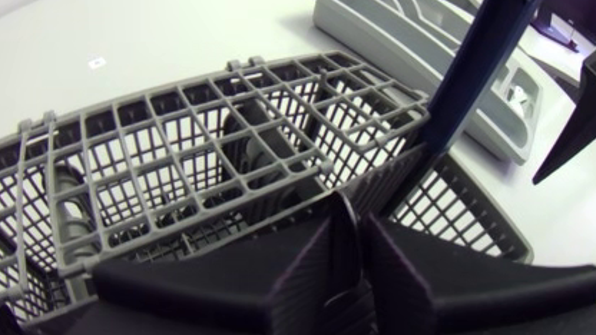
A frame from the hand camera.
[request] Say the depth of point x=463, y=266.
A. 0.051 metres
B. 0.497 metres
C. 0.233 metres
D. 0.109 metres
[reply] A
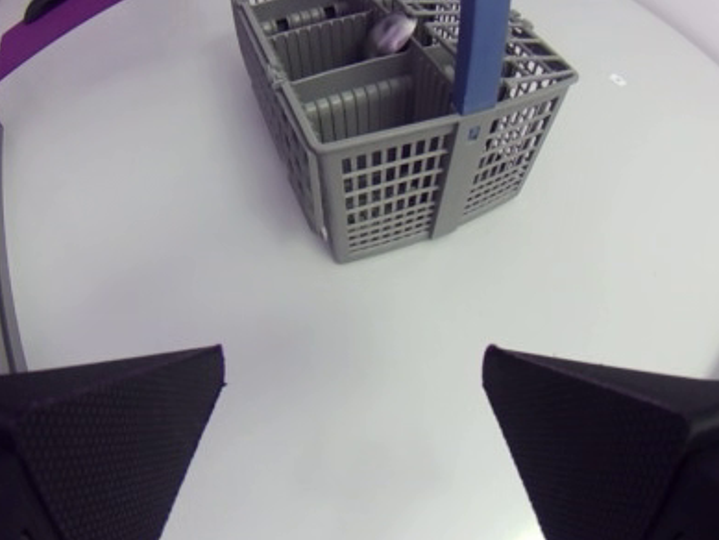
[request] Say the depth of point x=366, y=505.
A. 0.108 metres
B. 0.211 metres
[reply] B
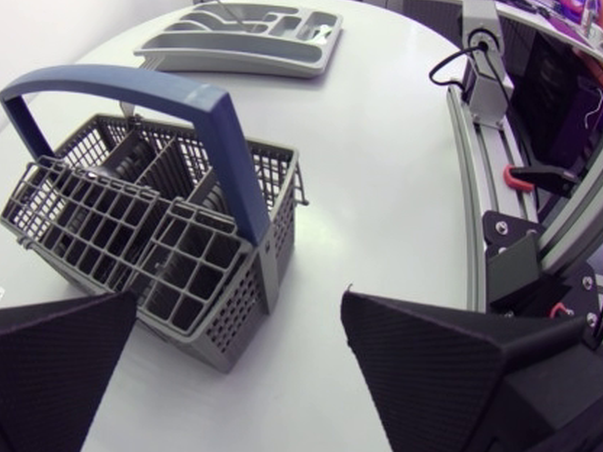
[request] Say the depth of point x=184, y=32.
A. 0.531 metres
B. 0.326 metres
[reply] A
